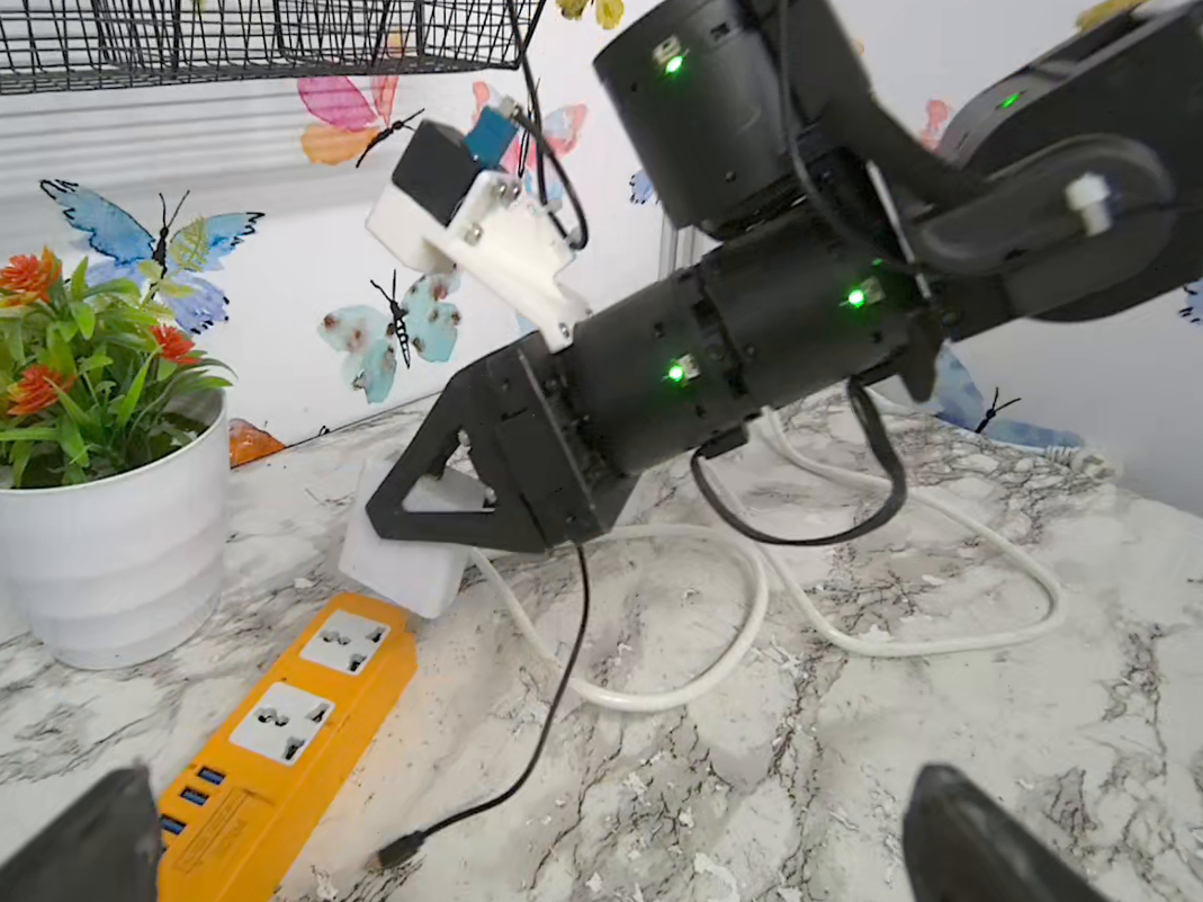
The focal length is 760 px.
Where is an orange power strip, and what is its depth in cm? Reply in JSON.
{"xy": [257, 787], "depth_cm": 30.2}
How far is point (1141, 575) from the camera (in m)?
0.485
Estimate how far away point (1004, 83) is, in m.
0.231
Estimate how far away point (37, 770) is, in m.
0.337
